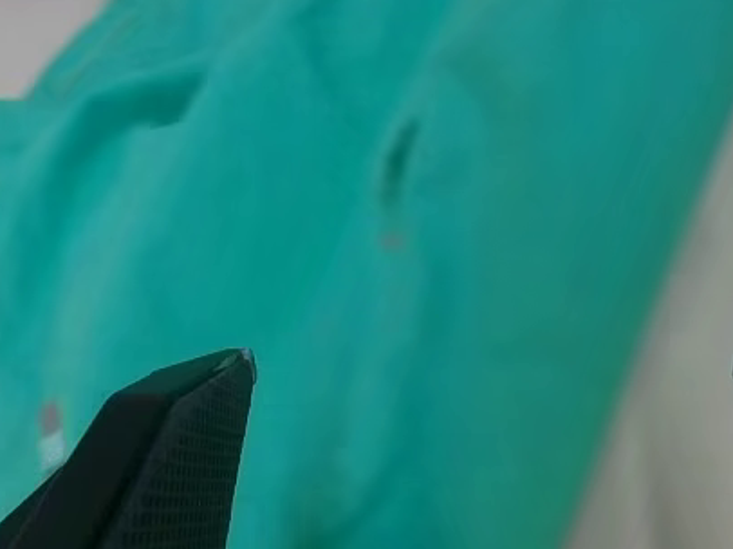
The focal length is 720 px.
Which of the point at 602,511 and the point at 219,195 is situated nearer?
the point at 602,511

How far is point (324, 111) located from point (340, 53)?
0.86 inches

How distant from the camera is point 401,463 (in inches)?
5.45

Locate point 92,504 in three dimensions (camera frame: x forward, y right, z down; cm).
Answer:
(6.4, -2.4, 2.0)

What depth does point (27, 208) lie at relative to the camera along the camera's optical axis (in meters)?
0.240

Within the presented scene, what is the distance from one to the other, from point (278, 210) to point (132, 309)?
0.147ft

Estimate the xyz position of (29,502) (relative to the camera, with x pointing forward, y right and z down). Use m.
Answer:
(0.067, -0.031, 0.021)

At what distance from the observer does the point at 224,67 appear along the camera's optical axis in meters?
0.215

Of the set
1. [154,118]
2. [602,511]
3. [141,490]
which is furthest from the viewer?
[154,118]

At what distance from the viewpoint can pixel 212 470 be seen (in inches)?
3.45

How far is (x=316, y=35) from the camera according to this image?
221 mm

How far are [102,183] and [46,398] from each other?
0.074 m

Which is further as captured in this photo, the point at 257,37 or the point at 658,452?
the point at 257,37

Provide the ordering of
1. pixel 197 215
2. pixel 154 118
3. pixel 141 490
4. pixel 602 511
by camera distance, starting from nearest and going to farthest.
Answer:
pixel 141 490, pixel 602 511, pixel 197 215, pixel 154 118

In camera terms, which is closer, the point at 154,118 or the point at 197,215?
the point at 197,215

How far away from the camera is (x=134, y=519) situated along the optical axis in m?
0.066

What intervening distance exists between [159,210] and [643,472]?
0.452 feet

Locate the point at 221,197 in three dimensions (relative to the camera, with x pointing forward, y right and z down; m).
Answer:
(0.197, -0.038, -0.020)

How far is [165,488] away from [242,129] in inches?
5.72

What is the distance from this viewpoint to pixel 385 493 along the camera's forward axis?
0.137 m

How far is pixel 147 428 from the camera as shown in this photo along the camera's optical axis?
0.073 m

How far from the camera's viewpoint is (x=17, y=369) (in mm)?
213
